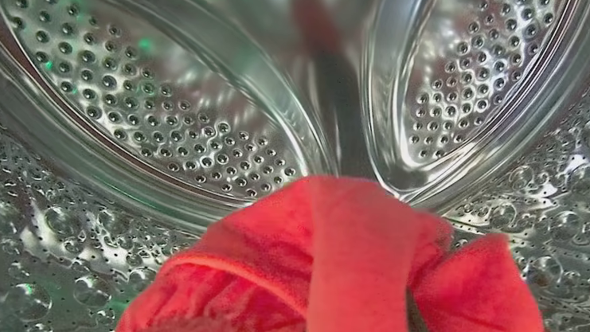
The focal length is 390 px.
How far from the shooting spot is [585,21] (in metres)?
0.278

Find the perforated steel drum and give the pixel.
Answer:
[152, 119]

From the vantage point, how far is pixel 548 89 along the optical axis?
0.306 m

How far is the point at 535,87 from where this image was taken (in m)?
0.312

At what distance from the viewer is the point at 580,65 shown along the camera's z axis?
11.24 inches

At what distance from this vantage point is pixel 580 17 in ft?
0.917

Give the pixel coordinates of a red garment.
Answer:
(361, 269)
